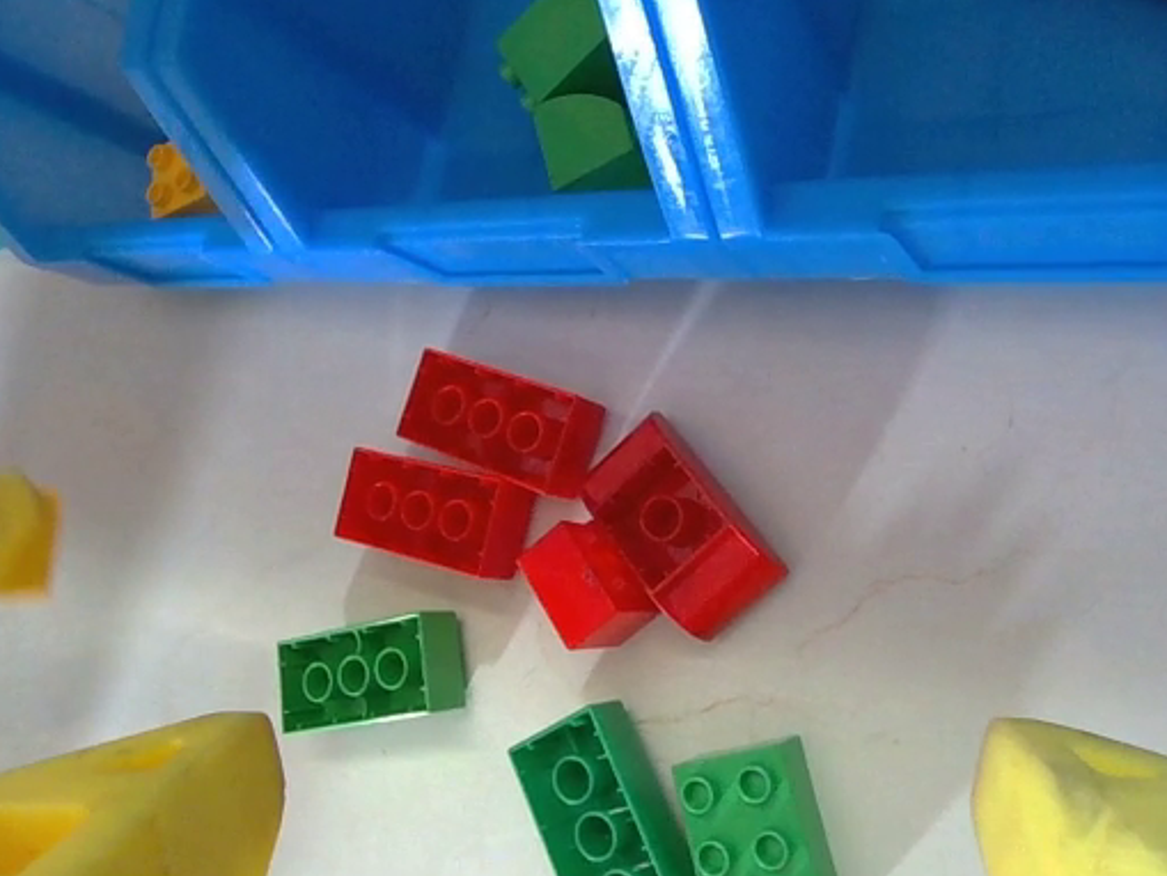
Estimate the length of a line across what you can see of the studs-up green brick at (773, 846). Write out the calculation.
Real size ≈ 3.4 cm
Opposite edges: (696, 866), (825, 833)
Size in the image = √((825 − 696)² + (866 − 833)²) = 133 px
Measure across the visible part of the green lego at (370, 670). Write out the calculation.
Real size ≈ 3.0 cm
Opposite edges: (364, 628), (377, 718)
Size in the image = √((377 − 364)² + (718 − 628)²) = 91 px
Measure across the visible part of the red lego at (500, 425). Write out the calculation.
Real size ≈ 3.0 cm
Opposite edges: (486, 469), (516, 377)
Size in the image = √((516 − 486)² + (469 − 377)²) = 97 px
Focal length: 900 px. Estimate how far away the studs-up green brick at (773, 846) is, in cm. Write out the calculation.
Depth = focal length × real size ÷ size in the image = 900 × 3.4 ÷ 133 = 23.0 cm
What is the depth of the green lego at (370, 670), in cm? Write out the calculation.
Depth = focal length × real size ÷ size in the image = 900 × 3.0 ÷ 91 = 29.7 cm
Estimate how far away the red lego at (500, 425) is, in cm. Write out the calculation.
Depth = focal length × real size ÷ size in the image = 900 × 3.0 ÷ 97 = 27.8 cm
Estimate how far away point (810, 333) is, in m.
0.265
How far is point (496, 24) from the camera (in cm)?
33.7
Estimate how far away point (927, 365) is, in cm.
24.8
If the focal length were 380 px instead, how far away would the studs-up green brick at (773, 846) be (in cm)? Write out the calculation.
Depth = focal length × real size ÷ size in the image = 380 × 3.4 ÷ 133 = 9.7 cm
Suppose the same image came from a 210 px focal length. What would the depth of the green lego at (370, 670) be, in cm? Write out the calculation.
Depth = focal length × real size ÷ size in the image = 210 × 3.0 ÷ 91 = 6.9 cm
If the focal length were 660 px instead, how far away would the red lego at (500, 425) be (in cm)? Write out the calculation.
Depth = focal length × real size ÷ size in the image = 660 × 3.0 ÷ 97 = 20.4 cm
